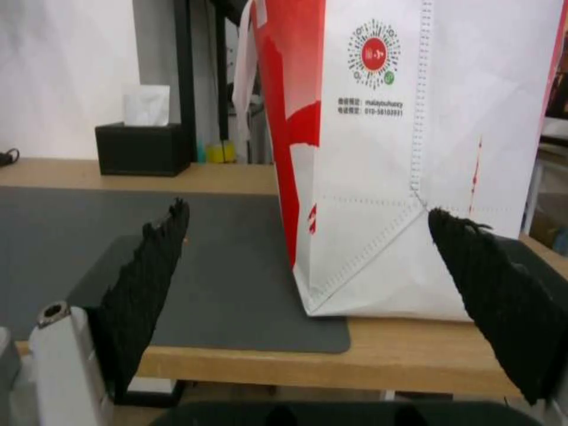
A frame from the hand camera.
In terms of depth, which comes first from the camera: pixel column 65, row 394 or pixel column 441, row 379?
pixel column 65, row 394

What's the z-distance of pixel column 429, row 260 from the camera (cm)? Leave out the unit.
27.9

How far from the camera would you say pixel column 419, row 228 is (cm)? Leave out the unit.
27.2

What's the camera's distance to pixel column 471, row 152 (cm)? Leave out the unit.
25.8

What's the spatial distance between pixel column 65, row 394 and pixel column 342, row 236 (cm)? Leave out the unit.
24.2

